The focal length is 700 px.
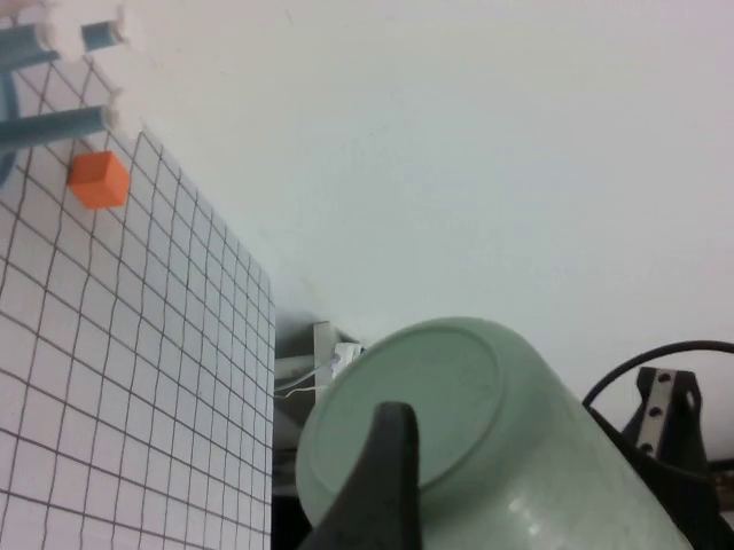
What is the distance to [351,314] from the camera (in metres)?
0.77

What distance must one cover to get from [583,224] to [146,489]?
460 mm

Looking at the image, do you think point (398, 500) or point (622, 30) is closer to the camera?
point (398, 500)

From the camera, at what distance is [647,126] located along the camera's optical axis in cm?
58.2

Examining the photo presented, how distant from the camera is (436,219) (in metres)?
0.66

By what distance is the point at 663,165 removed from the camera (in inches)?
24.41

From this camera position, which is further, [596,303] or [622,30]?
[596,303]

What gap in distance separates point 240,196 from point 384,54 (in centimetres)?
18.8

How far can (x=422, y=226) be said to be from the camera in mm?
663

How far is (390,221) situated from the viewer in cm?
65.6

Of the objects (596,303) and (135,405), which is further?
(596,303)

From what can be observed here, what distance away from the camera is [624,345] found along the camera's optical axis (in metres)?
0.87

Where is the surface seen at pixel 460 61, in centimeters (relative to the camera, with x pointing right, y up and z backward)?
(6.7, 16.4, -51.8)

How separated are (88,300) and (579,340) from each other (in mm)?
615

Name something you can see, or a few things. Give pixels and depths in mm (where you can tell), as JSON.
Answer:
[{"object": "stand", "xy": [52, 128]}, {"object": "orange cube", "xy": [99, 180], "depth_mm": 394}, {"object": "cup", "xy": [459, 441]}]

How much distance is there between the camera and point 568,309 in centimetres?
79.6

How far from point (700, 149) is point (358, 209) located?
0.30 metres

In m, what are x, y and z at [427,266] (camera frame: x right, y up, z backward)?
(0.059, 0.016, -0.713)
